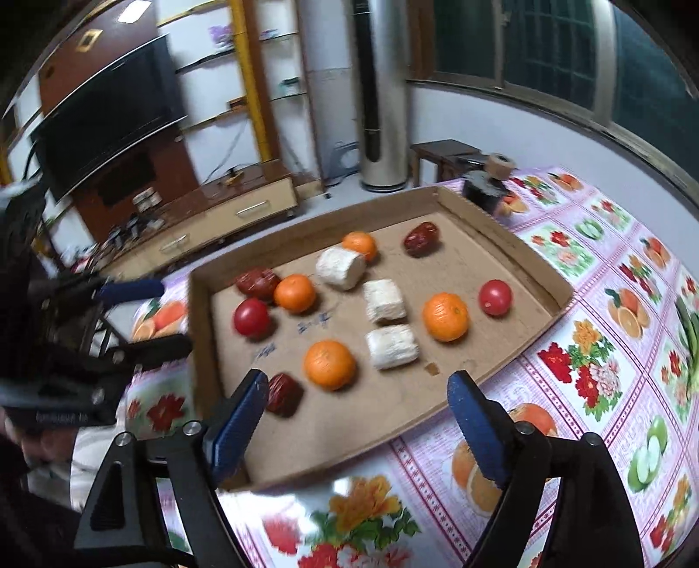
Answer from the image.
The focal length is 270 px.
From the viewpoint of this photo, the spot at pixel (479,235) is two hundred seventy millimetres away.
The distance from the spot at pixel (338,295) to the spot at pixel (178,291) is one hundred ninety-three millimetres.
Between the spot at pixel (375,200) and the spot at pixel (330,182), the distance is two thousand one millimetres.
Measured from the camera, the spot at pixel (375,200) is two hundred seventy-nine millimetres away.
